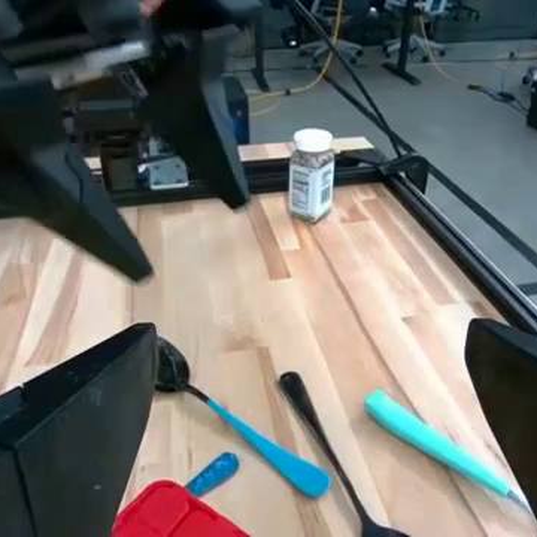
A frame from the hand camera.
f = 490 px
**What direction, left or right, puts the gripper in line with the red lid?**
Left

**In the direction the fingers point, how far is the blue-handled spoon seen at (302, 472) ahead of the jaws?**
163 mm

**How far must the jaws travel forward to reach the level of the red lid?**
77 mm

**In the tool frame, what's the up-or-down component of the offset to the blue-handled spoon seen at (302, 472) from the tool axis?**
Down 191 mm

